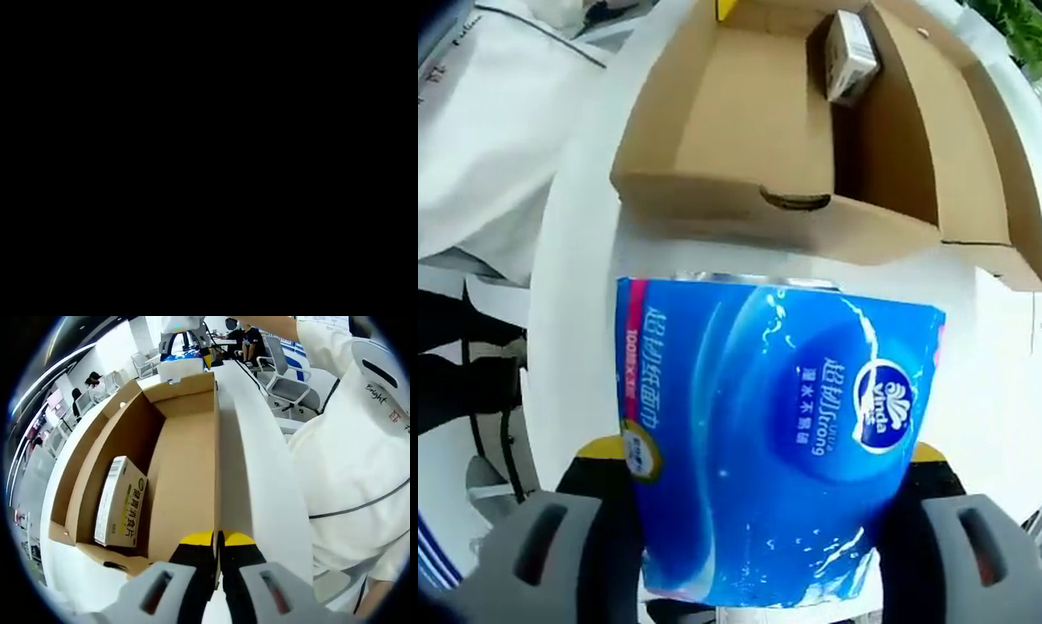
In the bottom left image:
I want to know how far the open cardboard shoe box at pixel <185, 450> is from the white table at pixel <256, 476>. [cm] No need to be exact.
Around 13 cm.
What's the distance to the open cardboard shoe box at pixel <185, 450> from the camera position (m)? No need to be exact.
Around 0.23 m.
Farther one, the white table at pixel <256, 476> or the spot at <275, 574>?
The white table at pixel <256, 476>.
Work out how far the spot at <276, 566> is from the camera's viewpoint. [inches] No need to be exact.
Around 2 in.
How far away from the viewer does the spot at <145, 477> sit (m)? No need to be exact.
Around 0.20 m.
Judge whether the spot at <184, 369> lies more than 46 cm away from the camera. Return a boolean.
False
